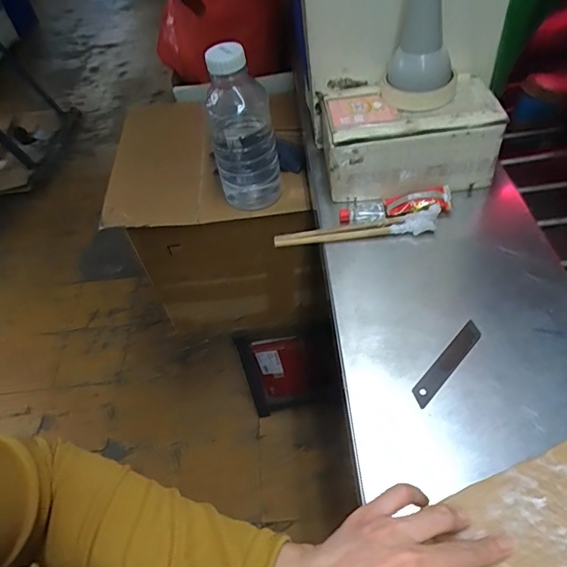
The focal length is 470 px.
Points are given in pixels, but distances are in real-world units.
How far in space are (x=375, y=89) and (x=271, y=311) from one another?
457mm

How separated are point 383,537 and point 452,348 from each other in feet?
0.654

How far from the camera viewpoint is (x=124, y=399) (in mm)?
1368

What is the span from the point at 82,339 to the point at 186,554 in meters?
1.385

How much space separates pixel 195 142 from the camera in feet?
3.002

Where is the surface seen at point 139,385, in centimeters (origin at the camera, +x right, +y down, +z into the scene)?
(-41.8, 29.5, 136.9)

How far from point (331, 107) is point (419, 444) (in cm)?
39.4

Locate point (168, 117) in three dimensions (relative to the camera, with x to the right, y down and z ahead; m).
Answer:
(-0.216, -0.312, 0.887)

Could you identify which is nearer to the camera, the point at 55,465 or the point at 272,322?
the point at 55,465

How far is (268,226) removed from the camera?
72.3 cm

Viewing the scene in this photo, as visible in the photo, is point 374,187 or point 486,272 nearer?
point 486,272

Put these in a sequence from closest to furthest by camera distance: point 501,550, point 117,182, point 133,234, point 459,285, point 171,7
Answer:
point 501,550
point 459,285
point 133,234
point 117,182
point 171,7

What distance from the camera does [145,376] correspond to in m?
1.377

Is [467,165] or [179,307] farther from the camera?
[179,307]

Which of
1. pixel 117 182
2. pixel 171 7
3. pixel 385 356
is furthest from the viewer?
pixel 171 7

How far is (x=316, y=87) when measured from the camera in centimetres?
60.3

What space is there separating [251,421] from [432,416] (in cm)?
91.2

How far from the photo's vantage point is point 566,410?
1.262 feet

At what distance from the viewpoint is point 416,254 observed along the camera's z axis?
1.718 feet

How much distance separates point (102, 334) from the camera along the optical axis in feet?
5.076

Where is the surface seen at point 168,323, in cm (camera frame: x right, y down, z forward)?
(-36.9, 12.8, 150.8)

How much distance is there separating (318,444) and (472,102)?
898 millimetres

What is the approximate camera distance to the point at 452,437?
1.252ft
